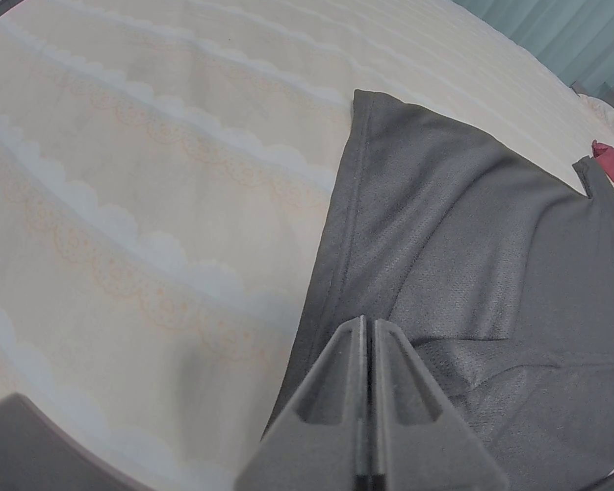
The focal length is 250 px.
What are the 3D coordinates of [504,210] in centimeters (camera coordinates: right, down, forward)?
(15.7, -2.2, 16.5)

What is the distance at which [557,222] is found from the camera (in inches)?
7.15

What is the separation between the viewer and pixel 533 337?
0.127 meters

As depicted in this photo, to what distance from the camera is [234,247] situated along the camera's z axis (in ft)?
0.406

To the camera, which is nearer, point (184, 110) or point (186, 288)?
point (186, 288)

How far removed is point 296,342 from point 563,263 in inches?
9.46

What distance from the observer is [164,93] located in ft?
0.485

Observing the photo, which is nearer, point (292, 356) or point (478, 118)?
point (292, 356)

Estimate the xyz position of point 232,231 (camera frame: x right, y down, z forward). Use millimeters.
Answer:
(-36, -6, 126)

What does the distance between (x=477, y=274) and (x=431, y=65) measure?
0.288 m

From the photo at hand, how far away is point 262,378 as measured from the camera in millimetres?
105

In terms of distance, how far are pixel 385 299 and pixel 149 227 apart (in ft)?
0.387

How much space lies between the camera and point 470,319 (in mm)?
124

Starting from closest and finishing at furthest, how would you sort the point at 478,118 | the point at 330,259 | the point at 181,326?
the point at 181,326
the point at 330,259
the point at 478,118

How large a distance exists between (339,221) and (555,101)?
81.1cm

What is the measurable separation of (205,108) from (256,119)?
3.5 centimetres

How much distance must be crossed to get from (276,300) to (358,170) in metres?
0.088

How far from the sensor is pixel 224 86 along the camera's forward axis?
0.161 metres

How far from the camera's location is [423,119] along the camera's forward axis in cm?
17.1

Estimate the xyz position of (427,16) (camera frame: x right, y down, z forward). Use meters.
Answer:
(0.242, -0.498, 0.373)

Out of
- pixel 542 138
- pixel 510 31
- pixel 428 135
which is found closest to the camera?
pixel 428 135

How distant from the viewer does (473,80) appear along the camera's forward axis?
277mm
